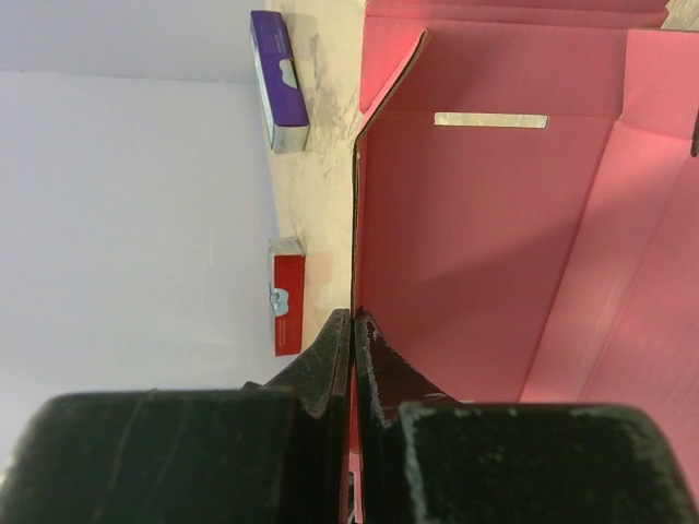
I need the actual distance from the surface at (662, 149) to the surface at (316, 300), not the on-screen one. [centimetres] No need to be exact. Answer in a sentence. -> The Euclidean distance from the surface at (662, 149) to the surface at (316, 300) measures 46 centimetres.
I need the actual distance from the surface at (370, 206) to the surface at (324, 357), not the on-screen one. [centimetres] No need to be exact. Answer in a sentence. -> The Euclidean distance from the surface at (370, 206) to the surface at (324, 357) measures 5 centimetres.
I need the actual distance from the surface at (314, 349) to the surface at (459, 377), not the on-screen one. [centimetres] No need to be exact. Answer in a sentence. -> The Euclidean distance from the surface at (314, 349) to the surface at (459, 377) measures 9 centimetres.
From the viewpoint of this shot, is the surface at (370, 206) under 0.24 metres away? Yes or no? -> Yes
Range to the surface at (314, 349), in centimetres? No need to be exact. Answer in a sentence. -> Measured from the camera, the surface at (314, 349) is 10 centimetres away.
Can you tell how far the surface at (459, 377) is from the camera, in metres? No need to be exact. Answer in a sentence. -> Relative to the camera, the surface at (459, 377) sits at a depth of 0.18 metres.
